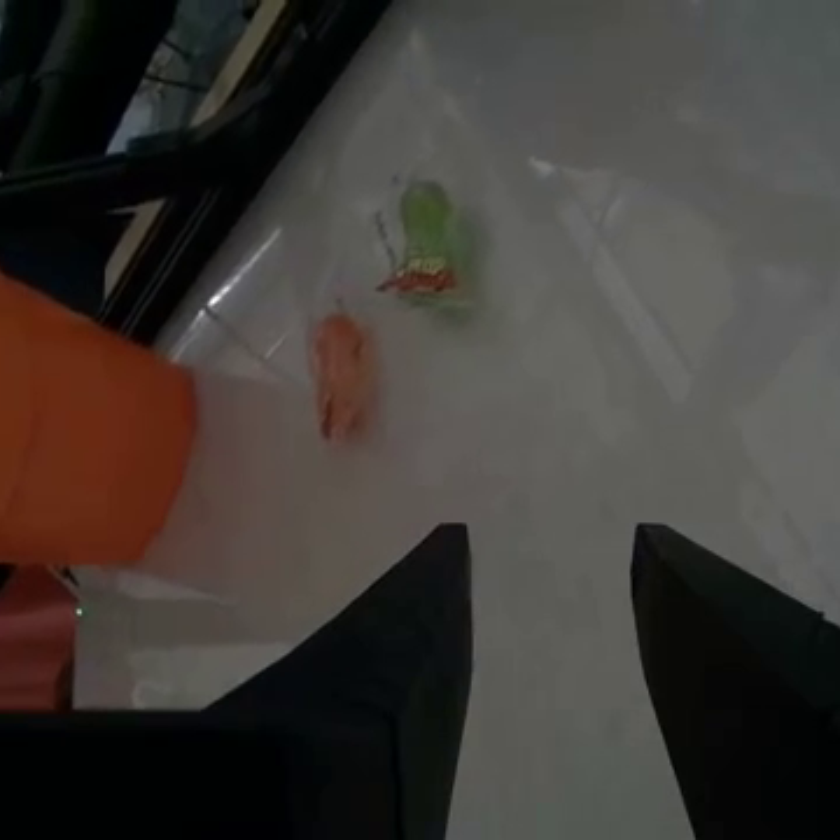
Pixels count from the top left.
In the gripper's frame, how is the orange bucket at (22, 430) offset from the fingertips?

Left: 19.0 cm, down: 4.8 cm, forward: 17.4 cm

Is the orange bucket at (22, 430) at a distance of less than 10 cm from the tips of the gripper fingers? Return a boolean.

False

